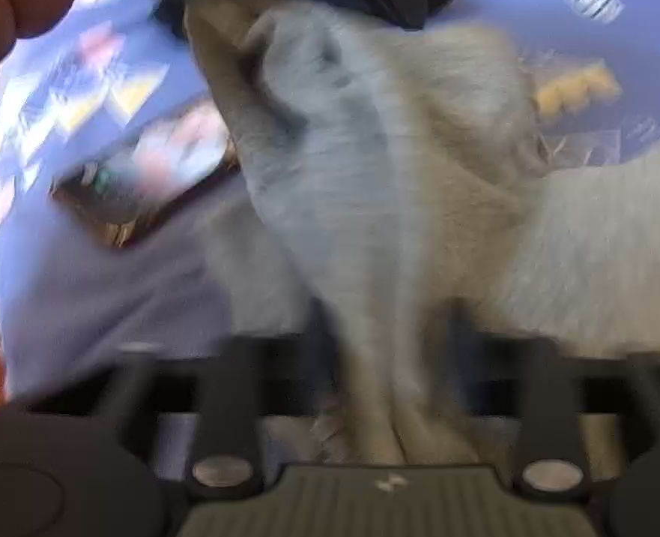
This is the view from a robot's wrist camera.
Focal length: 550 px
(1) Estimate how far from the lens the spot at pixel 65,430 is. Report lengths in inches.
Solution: 2.6 inches
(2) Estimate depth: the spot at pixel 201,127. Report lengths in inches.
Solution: 15.1 inches
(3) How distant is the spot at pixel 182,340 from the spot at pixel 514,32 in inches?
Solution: 18.2 inches
